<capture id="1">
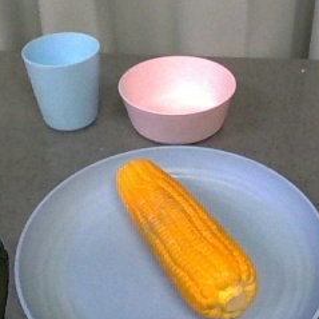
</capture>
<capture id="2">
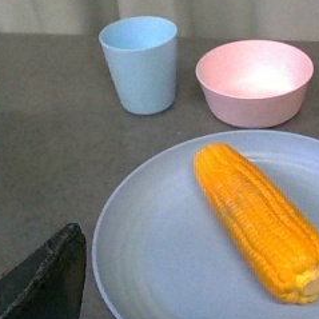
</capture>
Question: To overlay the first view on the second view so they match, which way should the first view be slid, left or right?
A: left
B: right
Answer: B

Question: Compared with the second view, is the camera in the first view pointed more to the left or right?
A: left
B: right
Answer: B

